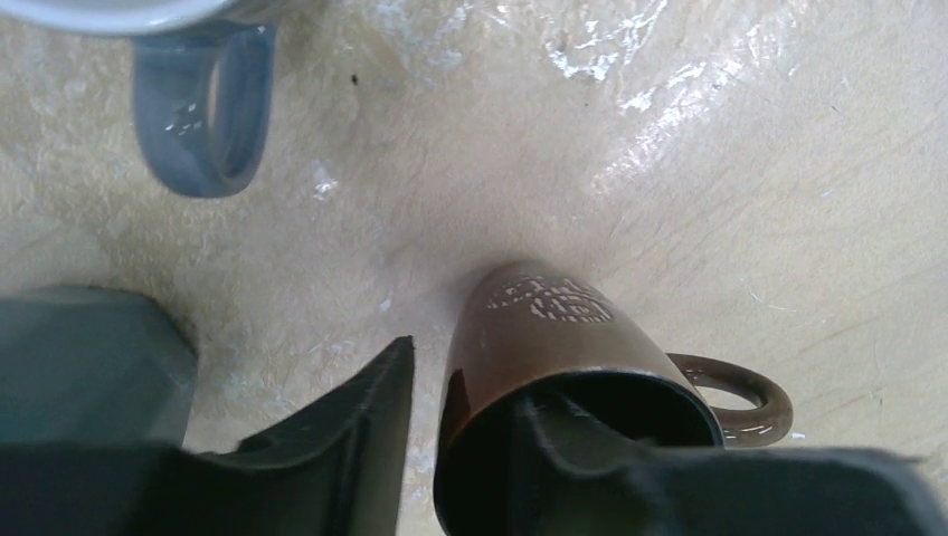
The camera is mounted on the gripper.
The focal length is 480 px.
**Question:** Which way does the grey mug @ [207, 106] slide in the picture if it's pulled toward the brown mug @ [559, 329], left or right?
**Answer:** Right.

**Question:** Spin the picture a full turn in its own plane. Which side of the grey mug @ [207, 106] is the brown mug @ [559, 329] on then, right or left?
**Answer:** Right.

